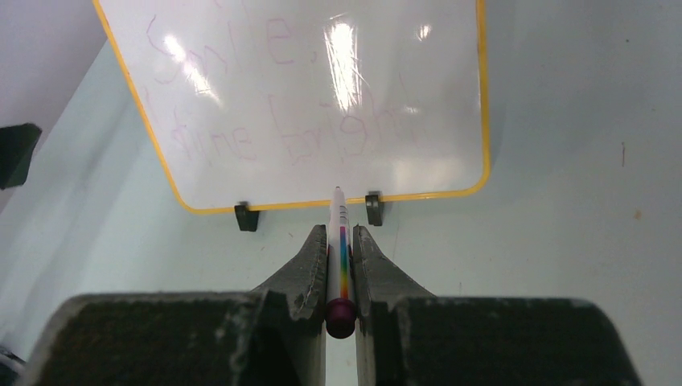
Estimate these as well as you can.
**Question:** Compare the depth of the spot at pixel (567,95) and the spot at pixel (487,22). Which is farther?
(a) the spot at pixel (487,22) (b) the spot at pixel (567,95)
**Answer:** (a)

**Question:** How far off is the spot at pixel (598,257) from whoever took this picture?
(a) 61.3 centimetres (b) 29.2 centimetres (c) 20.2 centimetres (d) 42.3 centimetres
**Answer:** (b)

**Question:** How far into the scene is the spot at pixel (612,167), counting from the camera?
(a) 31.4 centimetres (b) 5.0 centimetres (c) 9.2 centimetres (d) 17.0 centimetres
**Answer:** (a)

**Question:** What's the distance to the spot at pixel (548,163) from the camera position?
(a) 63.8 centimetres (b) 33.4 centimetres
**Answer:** (b)

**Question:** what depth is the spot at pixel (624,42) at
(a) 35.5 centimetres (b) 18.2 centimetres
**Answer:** (a)

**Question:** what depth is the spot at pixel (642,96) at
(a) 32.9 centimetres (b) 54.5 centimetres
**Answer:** (a)

